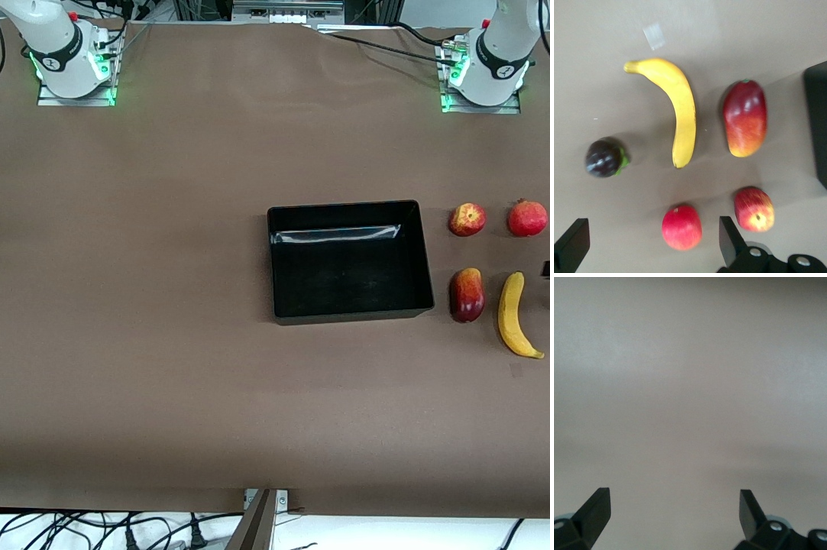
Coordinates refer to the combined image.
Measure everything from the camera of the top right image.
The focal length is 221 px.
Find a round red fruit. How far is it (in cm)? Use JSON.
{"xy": [682, 228], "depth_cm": 38.7}
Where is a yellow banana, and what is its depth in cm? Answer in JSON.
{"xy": [682, 108], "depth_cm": 32.9}
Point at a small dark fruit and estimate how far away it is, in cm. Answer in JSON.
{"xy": [604, 158], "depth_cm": 34.7}
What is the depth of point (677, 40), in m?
0.32
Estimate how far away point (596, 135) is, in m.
0.38
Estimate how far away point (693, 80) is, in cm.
34.3
